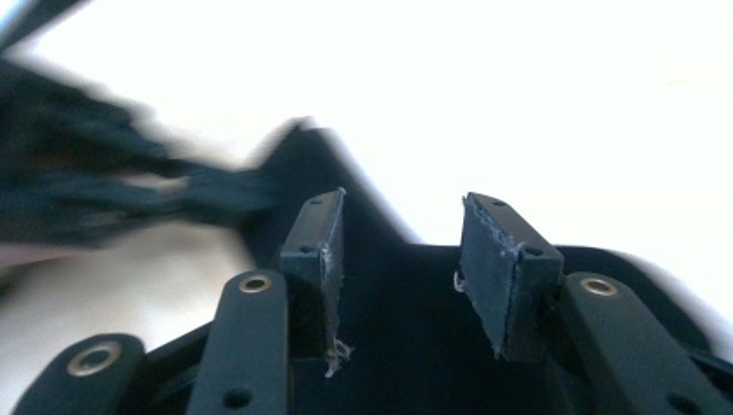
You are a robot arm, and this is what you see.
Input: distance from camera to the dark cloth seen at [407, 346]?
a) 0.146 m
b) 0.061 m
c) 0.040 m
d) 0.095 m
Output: a
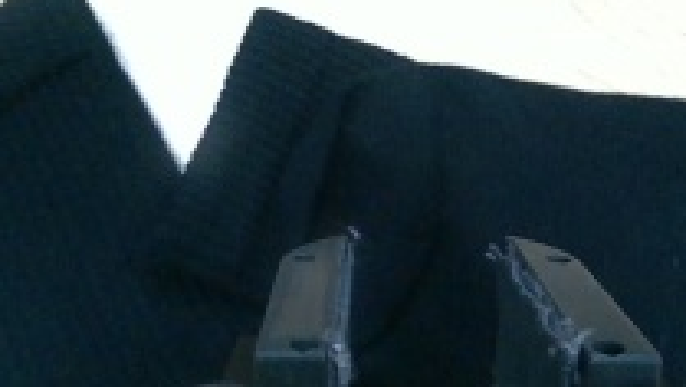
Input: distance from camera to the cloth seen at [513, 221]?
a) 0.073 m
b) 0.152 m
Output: b
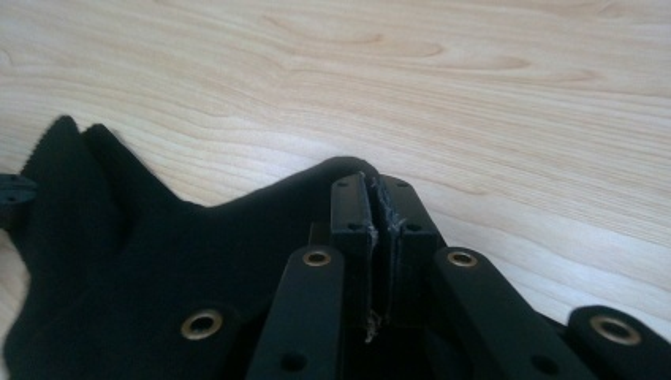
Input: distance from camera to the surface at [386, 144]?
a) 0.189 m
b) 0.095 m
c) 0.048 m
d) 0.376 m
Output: a
